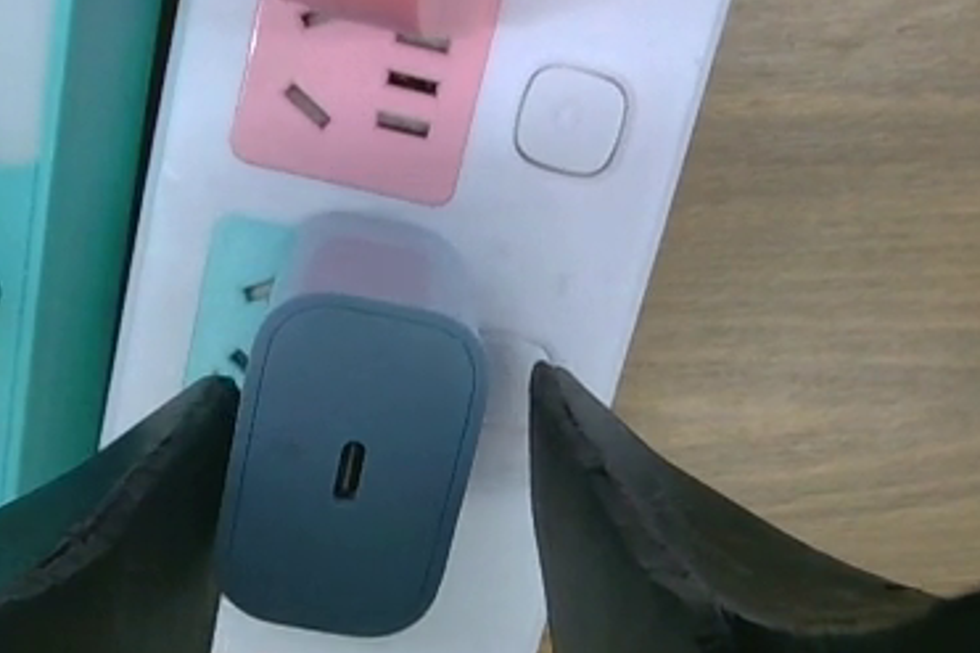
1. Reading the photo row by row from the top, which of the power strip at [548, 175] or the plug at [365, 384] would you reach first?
the power strip
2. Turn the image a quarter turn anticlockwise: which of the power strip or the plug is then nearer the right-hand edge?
the plug
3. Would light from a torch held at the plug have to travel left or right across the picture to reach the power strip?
right
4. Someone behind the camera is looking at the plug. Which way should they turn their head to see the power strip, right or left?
right
